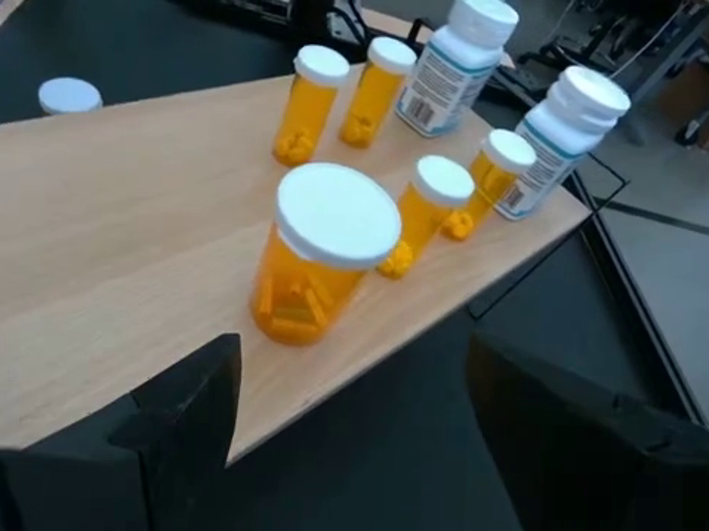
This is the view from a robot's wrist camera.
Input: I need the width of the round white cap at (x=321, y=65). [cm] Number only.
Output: 2.7
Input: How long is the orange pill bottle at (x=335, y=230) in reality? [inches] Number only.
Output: 2.9
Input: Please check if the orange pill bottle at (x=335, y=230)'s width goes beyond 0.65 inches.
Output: Yes.
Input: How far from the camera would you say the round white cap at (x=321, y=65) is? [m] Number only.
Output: 0.231
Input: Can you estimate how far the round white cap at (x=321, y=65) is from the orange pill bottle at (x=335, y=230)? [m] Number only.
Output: 0.113
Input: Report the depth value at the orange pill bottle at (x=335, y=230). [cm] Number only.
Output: 15.7
